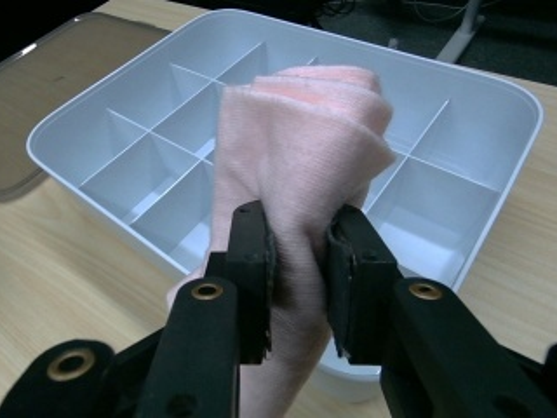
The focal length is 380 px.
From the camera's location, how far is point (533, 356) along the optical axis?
0.238 m

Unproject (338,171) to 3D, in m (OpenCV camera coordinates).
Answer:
(0.013, -0.008, 0.083)

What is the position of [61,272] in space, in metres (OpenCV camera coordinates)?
(-0.174, 0.051, 0.295)

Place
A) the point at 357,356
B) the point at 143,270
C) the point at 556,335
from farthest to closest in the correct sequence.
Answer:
1. the point at 143,270
2. the point at 556,335
3. the point at 357,356

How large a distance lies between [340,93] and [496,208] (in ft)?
0.531

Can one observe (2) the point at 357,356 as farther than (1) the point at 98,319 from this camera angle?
No

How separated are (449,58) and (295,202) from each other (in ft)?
4.910

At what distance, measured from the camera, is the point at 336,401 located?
0.228 meters

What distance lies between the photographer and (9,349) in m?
0.260

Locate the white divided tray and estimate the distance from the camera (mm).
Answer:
(495, 96), 279 mm

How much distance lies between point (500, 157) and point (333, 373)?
22.4 centimetres

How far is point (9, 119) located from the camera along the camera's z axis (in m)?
0.421

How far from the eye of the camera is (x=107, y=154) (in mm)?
343

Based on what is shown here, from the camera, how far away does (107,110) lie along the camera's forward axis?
327 mm

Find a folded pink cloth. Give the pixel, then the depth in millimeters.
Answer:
(303, 148), 83 millimeters

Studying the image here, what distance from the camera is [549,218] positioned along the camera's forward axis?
0.296m

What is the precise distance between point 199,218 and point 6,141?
0.857 ft

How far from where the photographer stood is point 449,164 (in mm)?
329

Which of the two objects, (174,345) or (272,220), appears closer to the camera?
(174,345)
